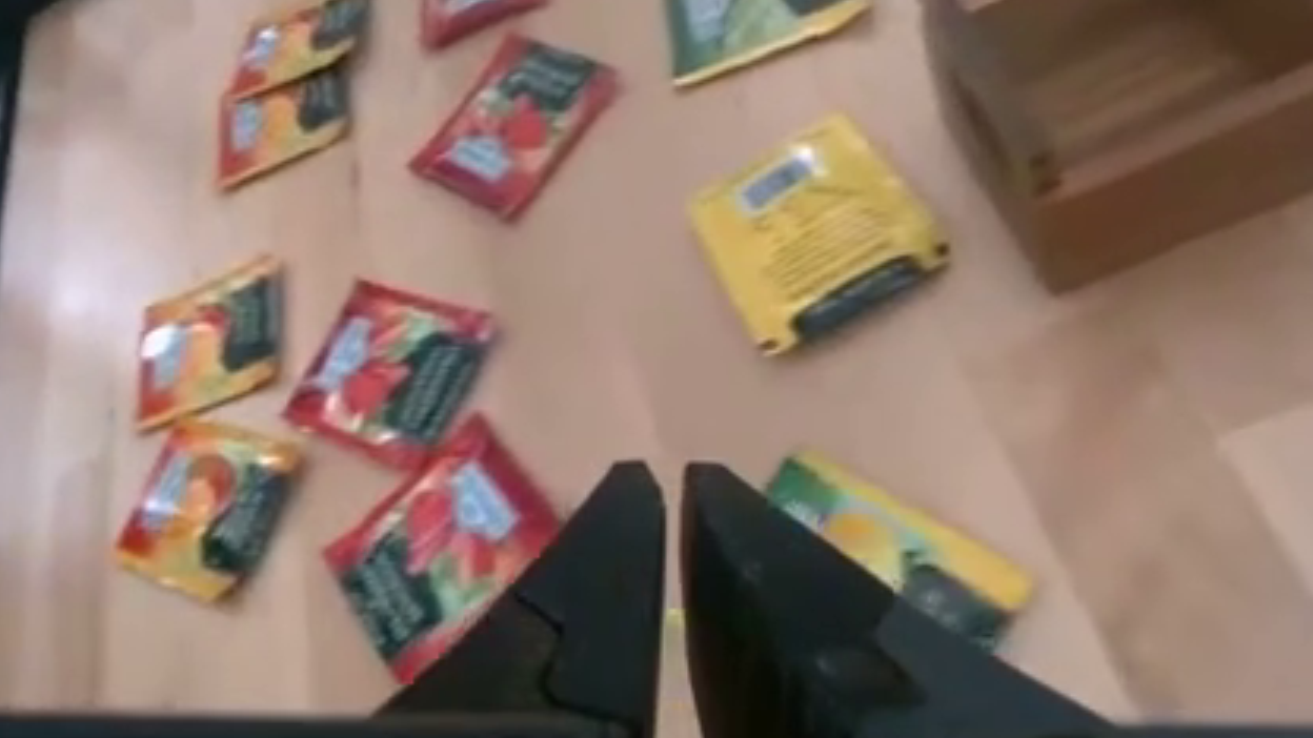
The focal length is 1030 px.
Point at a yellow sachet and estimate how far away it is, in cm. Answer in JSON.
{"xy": [822, 238], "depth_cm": 33.3}
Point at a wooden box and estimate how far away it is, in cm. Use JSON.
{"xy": [1305, 20], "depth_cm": 26.1}
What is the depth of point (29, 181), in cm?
58.7
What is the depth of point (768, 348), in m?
0.327
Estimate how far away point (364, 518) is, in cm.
37.0
